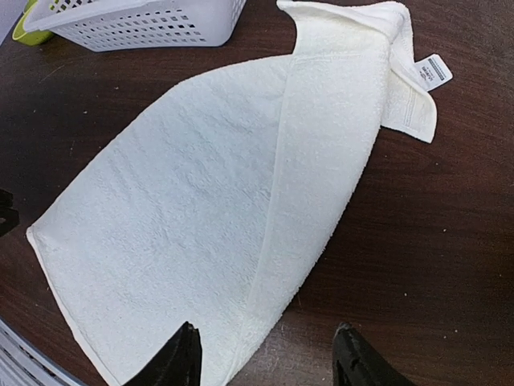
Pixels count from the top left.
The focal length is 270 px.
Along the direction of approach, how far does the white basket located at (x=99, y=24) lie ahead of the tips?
18.1cm.

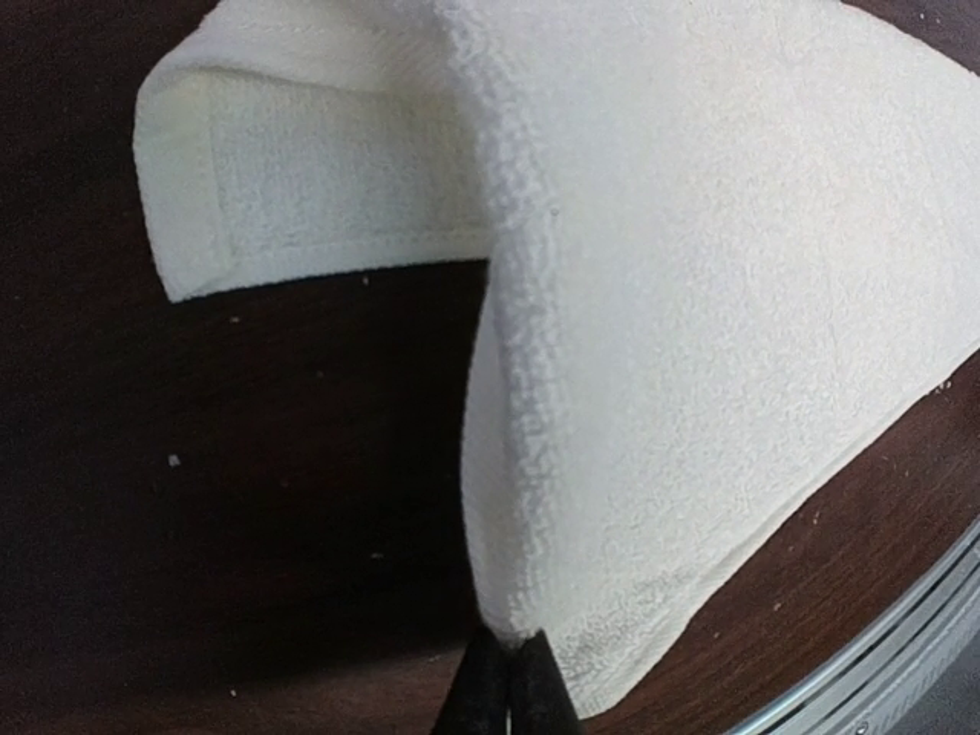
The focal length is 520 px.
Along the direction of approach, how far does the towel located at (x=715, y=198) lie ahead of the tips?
6.0cm.

